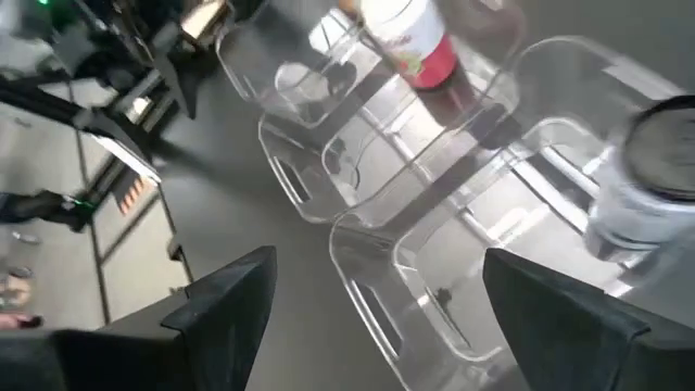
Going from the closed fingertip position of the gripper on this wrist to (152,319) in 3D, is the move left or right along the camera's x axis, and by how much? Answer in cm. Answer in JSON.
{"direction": "left", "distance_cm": 4.5}

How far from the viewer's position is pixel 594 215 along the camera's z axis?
28.2 centimetres

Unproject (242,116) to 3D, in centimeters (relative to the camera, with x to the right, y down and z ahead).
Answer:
(-17.6, -13.4, 58.3)

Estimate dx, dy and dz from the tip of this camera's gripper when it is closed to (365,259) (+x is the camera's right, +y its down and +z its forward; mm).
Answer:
(6, 43, 245)

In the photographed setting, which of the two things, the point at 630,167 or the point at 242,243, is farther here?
the point at 242,243

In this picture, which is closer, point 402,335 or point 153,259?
point 402,335

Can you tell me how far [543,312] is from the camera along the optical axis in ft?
0.26

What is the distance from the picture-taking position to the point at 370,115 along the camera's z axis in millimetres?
451

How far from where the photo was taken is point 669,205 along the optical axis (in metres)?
0.18

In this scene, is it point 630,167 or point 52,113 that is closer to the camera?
point 630,167

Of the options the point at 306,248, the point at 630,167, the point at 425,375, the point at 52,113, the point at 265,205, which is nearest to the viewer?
the point at 630,167

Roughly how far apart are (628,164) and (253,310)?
0.677 feet

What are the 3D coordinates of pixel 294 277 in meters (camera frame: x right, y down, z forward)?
(-0.069, 0.102, 0.453)

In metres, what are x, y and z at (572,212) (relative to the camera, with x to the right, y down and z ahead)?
(0.201, 0.013, 0.314)

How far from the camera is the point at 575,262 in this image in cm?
30.4

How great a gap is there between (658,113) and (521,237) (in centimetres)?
17.3

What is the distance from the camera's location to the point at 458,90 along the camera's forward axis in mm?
398

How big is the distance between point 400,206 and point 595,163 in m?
0.18

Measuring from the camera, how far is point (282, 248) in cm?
47.5

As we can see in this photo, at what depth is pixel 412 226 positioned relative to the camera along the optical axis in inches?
15.21

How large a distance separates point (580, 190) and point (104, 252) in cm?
81.2

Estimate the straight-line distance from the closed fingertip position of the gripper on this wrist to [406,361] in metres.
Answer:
0.20

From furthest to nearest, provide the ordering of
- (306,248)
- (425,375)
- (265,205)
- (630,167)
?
1. (265,205)
2. (306,248)
3. (425,375)
4. (630,167)

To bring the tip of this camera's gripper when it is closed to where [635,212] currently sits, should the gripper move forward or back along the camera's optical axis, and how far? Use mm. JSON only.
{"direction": "forward", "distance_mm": 93}

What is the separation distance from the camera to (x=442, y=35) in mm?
355

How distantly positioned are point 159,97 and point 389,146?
0.52 meters

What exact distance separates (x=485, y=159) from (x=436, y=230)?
0.09 meters
